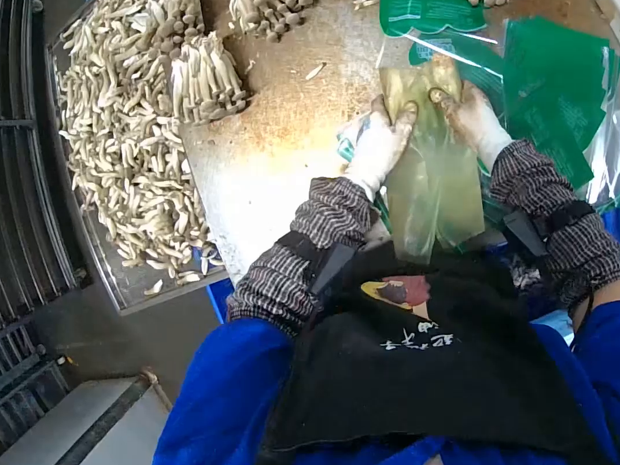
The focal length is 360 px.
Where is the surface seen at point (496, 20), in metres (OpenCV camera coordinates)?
(0.315, -0.375, 0.476)

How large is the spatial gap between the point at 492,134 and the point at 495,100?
0.552 ft

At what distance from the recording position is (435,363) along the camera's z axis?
250mm

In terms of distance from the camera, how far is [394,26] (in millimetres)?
519

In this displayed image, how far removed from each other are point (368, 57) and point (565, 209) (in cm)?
40.6

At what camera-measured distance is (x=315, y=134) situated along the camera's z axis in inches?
23.64

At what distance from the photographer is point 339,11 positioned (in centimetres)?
54.3

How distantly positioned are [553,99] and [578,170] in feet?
0.462

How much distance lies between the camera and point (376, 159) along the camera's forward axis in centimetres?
45.7

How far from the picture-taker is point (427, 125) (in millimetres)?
486

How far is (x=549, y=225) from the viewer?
0.346 meters

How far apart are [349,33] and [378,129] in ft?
0.747

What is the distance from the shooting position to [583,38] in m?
0.440

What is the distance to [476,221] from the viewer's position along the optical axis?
0.528m

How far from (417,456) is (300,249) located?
0.283m

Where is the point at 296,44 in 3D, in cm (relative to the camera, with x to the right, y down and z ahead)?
(-3.4, -33.4, 57.2)

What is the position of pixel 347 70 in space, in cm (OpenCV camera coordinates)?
(5.9, -28.1, 56.8)
